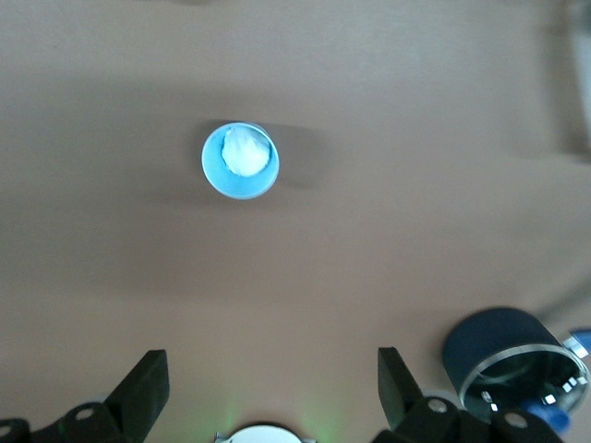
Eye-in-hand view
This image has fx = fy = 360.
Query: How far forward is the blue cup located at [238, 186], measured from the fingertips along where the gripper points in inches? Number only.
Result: 9.6
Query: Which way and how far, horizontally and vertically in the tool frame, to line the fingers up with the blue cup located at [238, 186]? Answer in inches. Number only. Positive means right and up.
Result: [-2.1, 2.8]
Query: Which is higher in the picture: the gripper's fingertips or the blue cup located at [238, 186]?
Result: the blue cup located at [238, 186]
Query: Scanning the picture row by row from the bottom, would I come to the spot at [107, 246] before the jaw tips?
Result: no
